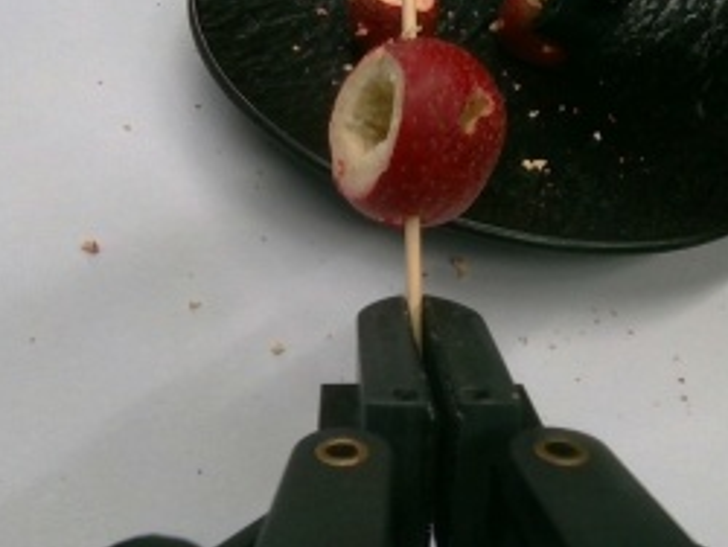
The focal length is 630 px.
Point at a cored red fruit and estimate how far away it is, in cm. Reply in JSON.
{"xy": [417, 132], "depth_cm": 9.0}
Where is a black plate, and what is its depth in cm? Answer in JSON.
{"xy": [677, 152], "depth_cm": 19.8}
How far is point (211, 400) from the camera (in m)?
0.14
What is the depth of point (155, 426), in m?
0.14
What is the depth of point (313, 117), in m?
0.18
